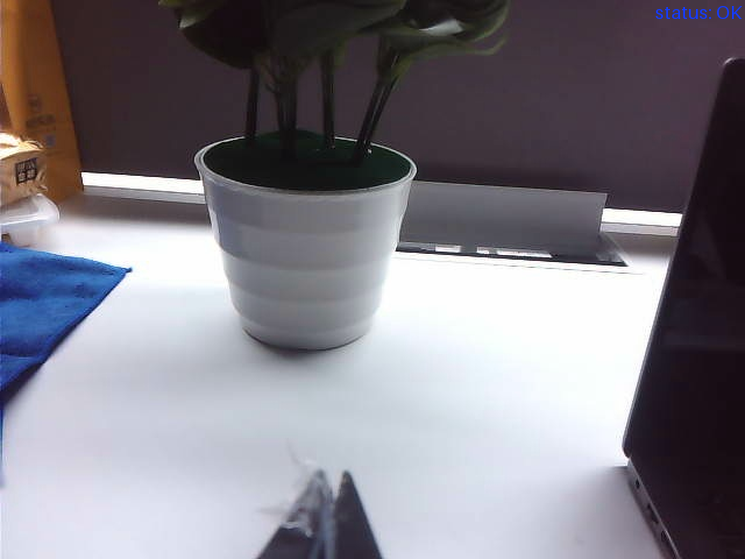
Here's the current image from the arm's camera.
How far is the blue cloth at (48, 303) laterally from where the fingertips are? 26.4 centimetres left.
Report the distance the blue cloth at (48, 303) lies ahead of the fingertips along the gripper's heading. 30.0 centimetres.
